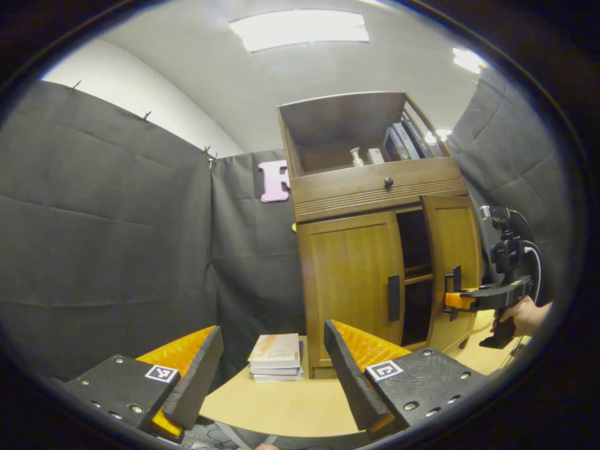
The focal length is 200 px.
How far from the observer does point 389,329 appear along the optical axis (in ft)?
1.130

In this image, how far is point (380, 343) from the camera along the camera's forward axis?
0.092 meters

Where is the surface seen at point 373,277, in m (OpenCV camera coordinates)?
(0.144, 0.112, 0.357)

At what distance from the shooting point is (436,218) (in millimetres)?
338

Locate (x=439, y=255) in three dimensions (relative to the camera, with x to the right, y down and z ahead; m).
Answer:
(0.281, 0.066, 0.325)

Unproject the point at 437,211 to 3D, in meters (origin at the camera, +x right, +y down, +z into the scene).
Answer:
(0.282, -0.031, 0.338)

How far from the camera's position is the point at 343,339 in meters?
0.104

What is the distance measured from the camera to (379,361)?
7.5 centimetres

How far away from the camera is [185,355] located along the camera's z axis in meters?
0.075

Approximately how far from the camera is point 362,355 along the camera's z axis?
83 mm

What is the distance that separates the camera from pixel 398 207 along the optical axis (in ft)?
1.258

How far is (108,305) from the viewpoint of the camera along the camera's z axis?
317 mm
